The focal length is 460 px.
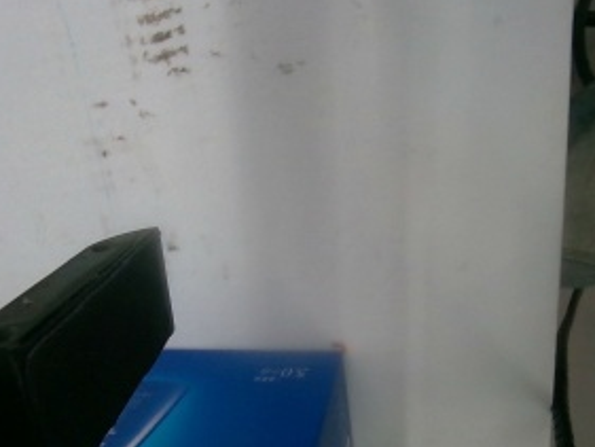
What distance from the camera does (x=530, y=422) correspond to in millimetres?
303

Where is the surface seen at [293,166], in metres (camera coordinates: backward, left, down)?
(-0.293, 0.002, -0.036)

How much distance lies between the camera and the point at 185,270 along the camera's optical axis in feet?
1.092

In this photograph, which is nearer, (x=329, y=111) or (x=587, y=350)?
(x=329, y=111)

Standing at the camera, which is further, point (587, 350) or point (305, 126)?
point (587, 350)

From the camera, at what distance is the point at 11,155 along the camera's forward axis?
13.34 inches

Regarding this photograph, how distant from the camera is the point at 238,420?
262 millimetres

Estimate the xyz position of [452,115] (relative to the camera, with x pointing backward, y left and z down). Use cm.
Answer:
(-26.2, -9.1, -6.4)

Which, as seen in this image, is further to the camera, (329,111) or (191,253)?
(191,253)

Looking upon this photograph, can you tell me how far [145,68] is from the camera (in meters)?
0.299

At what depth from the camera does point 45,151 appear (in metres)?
0.332

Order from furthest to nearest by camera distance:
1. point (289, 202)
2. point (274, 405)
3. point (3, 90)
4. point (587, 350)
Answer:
point (587, 350), point (3, 90), point (289, 202), point (274, 405)

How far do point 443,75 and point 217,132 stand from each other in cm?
14.3

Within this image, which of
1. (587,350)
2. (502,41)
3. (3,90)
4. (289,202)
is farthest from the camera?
(587,350)

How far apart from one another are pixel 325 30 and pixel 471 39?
0.083 metres

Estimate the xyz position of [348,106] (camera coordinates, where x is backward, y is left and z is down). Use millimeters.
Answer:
(-276, -31, -70)

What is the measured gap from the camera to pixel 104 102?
0.312 metres

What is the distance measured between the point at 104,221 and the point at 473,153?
0.826ft

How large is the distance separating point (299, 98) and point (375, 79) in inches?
1.86

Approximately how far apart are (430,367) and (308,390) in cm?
9.1

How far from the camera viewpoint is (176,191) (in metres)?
0.317

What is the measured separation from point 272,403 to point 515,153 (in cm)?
20.5

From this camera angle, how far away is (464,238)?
0.917 ft
